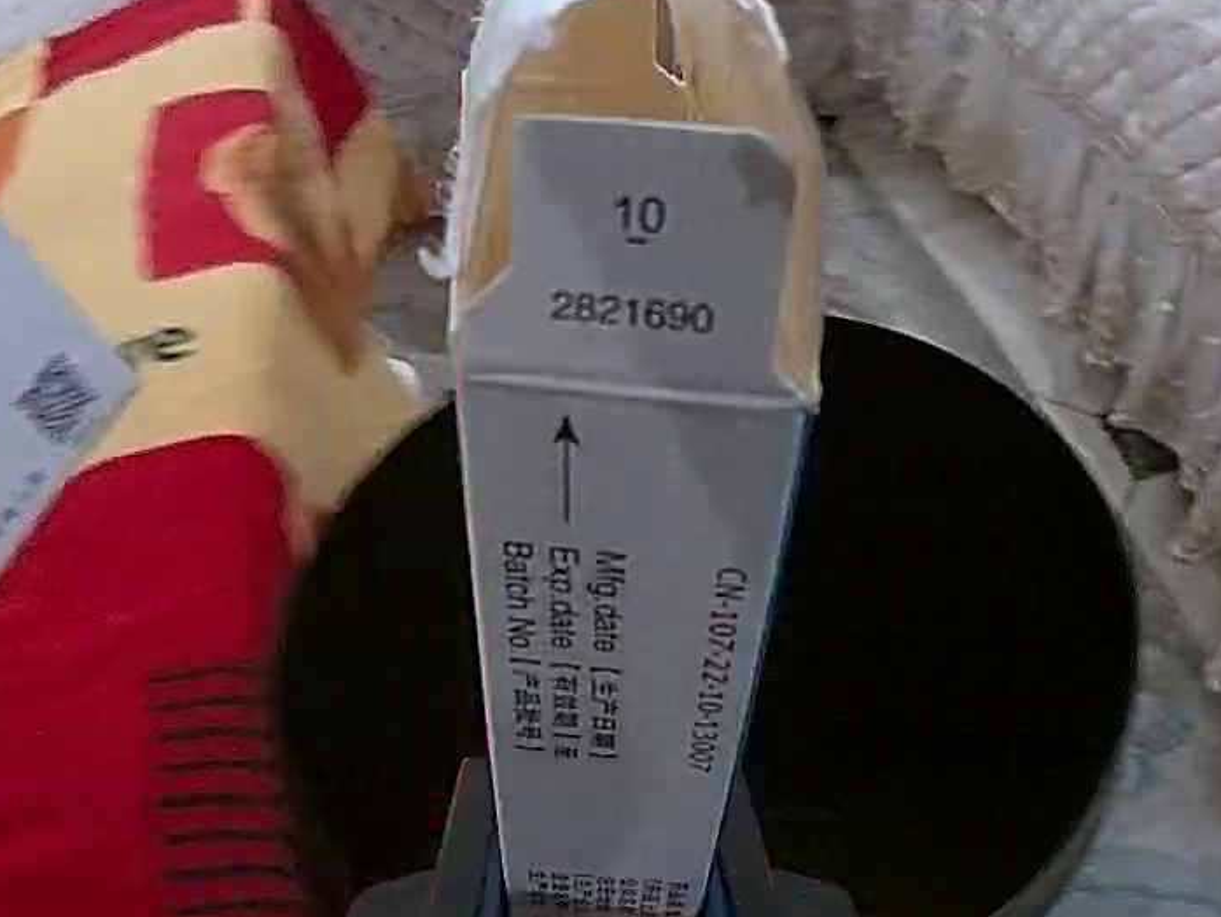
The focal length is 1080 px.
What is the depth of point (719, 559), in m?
0.066
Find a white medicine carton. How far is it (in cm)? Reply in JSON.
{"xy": [641, 153], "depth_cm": 5.2}
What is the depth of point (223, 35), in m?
0.506
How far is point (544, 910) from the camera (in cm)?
9.3
